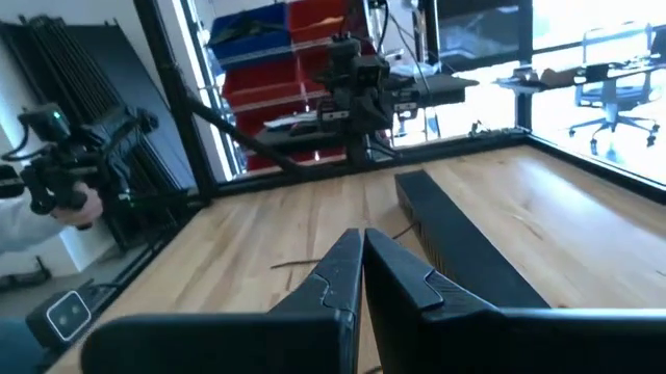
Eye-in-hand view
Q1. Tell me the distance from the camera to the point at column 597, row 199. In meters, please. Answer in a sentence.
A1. The distance from the camera to the point at column 597, row 199 comes out to 0.45m.

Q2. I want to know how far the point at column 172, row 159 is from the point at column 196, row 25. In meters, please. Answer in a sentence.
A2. Between the point at column 172, row 159 and the point at column 196, row 25, the distance is 1.11m.

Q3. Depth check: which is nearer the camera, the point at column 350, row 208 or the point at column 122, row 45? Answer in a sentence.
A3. Looking at the point at column 350, row 208 and the point at column 122, row 45, what sits nearer the lens is the point at column 350, row 208.

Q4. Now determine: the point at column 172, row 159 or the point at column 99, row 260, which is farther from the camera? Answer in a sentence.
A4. Between the point at column 99, row 260 and the point at column 172, row 159, the one that lies farther from the camera is the point at column 172, row 159.

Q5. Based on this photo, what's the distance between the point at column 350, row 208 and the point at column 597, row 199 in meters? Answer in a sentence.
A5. The 3D distance between the point at column 350, row 208 and the point at column 597, row 199 comes to 0.36m.

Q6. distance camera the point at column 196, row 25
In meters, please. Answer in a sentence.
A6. The point at column 196, row 25 sits 2.49m from the camera.

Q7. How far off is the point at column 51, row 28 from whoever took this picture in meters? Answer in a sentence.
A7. From where the picture was taken, the point at column 51, row 28 is about 2.40m away.

